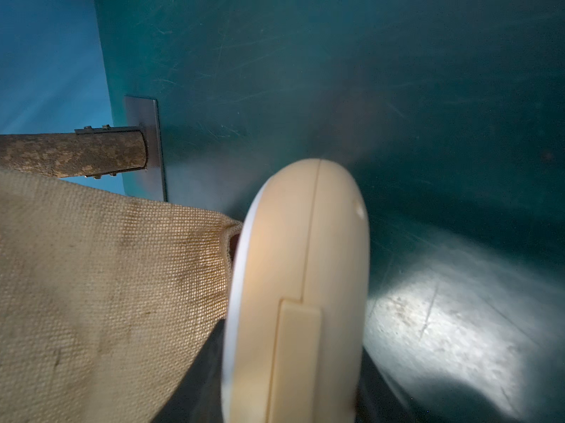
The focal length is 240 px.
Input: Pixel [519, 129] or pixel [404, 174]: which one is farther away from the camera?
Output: pixel [404, 174]
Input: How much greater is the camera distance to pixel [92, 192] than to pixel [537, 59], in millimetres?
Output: 59
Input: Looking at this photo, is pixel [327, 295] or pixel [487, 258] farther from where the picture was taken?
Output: pixel [487, 258]
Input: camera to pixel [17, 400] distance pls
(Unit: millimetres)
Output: 112
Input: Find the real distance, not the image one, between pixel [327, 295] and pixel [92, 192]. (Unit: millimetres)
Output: 150
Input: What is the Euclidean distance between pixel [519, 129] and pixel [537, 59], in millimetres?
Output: 20
